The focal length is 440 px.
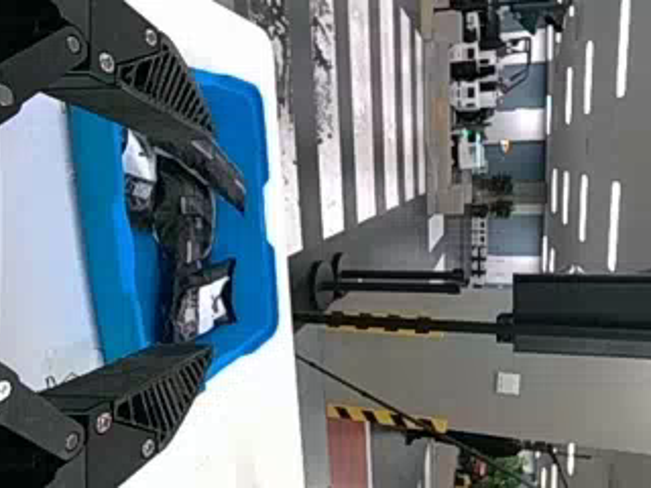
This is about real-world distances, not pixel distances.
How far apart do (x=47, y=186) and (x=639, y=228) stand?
19.033 ft

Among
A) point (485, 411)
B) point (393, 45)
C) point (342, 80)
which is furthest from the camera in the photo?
point (393, 45)

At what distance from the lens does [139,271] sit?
47.0cm

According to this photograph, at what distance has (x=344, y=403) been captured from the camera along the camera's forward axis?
2903 millimetres

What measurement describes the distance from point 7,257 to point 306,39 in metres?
2.574

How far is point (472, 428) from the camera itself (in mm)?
2606

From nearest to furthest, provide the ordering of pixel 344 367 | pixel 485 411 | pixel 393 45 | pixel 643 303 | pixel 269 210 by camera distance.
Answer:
1. pixel 269 210
2. pixel 643 303
3. pixel 485 411
4. pixel 344 367
5. pixel 393 45

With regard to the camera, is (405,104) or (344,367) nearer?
(344,367)

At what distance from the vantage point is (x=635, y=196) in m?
4.934

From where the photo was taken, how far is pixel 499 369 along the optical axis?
248.0cm

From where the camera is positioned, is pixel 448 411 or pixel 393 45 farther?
pixel 393 45

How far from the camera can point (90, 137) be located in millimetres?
366

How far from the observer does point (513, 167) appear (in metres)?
10.476

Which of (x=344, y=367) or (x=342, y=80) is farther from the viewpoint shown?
(x=342, y=80)

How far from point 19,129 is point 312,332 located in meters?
2.557

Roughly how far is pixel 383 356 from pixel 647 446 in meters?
1.540

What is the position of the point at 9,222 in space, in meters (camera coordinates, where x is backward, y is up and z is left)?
(-0.346, 0.016, 0.232)

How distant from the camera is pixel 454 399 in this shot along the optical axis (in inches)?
103.04

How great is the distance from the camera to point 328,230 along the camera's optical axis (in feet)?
9.916

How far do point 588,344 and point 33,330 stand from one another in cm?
185.6

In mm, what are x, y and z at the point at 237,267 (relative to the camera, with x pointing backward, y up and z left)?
(-581, -30, 112)

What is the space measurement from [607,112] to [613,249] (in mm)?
2070

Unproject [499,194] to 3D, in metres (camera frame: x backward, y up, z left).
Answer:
(-10.523, 1.234, -4.312)
